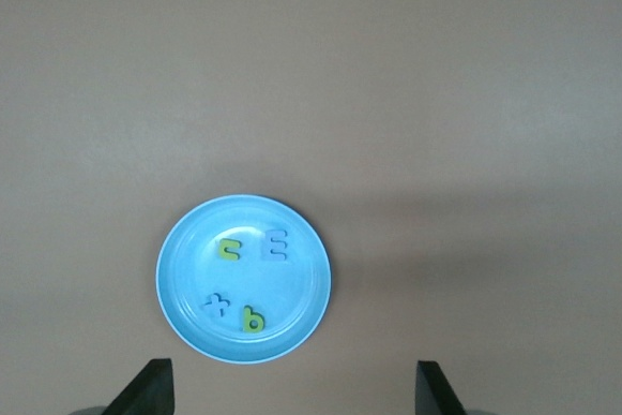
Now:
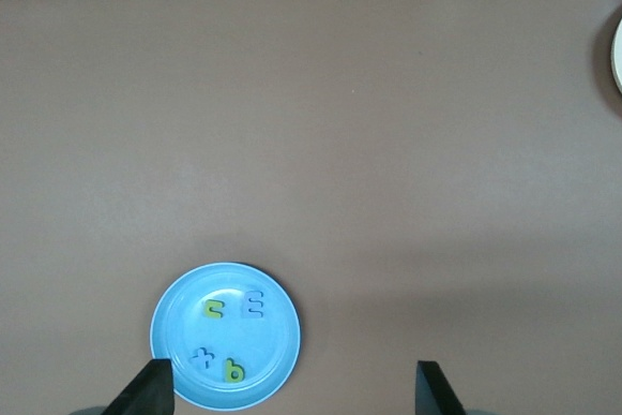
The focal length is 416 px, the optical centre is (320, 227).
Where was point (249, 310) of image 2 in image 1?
[271, 251]
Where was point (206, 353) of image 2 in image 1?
[220, 299]
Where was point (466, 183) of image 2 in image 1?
[530, 108]
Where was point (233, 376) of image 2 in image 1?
[252, 326]
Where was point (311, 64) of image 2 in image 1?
out of view
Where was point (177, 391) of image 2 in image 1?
[188, 342]
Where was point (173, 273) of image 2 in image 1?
[181, 207]
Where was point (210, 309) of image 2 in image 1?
[225, 249]
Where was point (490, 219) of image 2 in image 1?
[555, 151]
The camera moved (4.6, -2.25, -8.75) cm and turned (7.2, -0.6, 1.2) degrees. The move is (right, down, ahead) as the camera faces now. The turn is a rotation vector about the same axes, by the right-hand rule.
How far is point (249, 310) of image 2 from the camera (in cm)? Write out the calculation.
Match in image 1: (271, 251)
Lens distortion: small
With the camera's turn undone = (271, 251) rotated by (-7.2, 0.6, -1.2) degrees = (276, 305)
Shift in x = 276 − 249 = 27 px
Pixels from centre = 276 − 320 = -44 px
Depth = (focal length × move right − pixels from centre × move ahead) ÷ shift = (416 × 4.6 − (-44) × (-8.75)) ÷ 27 = (1913.6 − 385) ÷ 27 = 1528.6 ÷ 27 = 56.6 cm
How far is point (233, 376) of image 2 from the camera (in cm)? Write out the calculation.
Match in image 1: (252, 326)
Lens distortion: small
With the camera's turn undone = (252, 326) rotated by (-7.2, 0.6, -1.2) degrees = (257, 384)
Shift in x = 257 − 233 = 24 px
Pixels from centre = 257 − 320 = -63 px
Depth = (focal length × move right − pixels from centre × move ahead) ÷ shift = (416 × 4.6 − (-63) × (-8.75)) ÷ 24 = (1913.6 − 551.25) ÷ 24 = 1362.35 ÷ 24 = 56.8 cm
